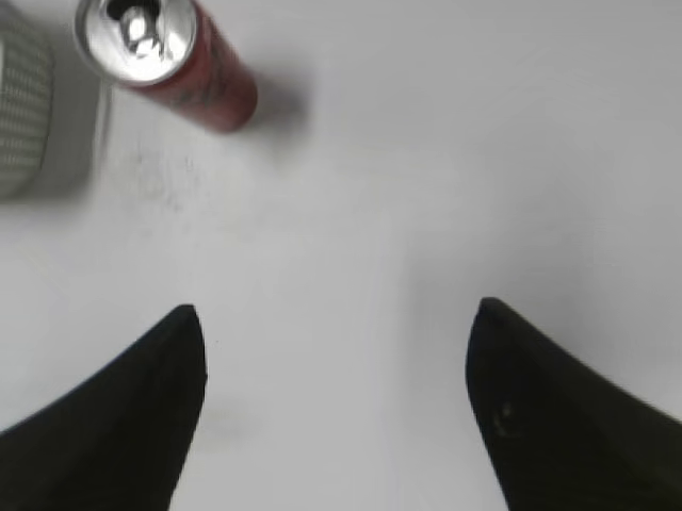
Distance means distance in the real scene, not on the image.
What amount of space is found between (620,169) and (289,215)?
222 mm

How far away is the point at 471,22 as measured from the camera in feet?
1.147

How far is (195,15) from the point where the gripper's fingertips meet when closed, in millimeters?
161

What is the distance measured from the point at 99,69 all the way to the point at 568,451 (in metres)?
0.217

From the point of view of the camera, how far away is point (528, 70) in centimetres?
34.9

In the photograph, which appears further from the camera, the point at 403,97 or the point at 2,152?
the point at 403,97

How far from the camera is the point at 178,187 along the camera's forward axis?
0.357 m

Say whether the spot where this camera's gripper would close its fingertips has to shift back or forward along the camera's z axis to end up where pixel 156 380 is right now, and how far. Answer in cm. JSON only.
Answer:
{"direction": "back", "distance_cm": 3.0}

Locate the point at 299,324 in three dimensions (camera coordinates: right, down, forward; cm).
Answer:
(-3.0, 6.0, 35.8)

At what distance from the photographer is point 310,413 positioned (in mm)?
359

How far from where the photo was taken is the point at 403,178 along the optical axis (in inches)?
13.91

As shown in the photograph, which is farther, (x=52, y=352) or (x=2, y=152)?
(x=52, y=352)

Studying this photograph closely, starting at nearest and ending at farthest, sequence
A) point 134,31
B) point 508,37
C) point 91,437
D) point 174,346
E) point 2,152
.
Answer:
point 91,437 → point 174,346 → point 134,31 → point 2,152 → point 508,37

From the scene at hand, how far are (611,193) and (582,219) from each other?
1.00 inches

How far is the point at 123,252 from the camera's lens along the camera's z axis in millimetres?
360

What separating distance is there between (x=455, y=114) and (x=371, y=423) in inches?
8.54

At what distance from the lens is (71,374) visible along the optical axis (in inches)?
14.32

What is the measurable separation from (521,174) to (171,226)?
0.240 meters

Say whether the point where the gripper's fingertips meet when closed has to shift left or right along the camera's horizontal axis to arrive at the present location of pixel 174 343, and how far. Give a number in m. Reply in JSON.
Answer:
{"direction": "left", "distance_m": 0.031}

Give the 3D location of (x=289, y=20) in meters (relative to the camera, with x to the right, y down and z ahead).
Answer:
(-0.036, -0.145, 0.353)

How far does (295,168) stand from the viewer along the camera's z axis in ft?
1.165

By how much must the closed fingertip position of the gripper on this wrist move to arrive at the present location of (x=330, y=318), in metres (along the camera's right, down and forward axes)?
(-0.007, 0.031, 0.236)

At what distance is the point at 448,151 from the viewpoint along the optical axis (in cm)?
35.2

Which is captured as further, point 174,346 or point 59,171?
point 59,171

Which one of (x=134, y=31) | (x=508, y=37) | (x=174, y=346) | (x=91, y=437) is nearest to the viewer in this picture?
(x=91, y=437)

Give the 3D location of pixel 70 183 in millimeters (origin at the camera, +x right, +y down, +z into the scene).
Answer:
(-186, -36, 360)

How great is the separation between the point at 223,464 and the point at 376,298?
0.512ft
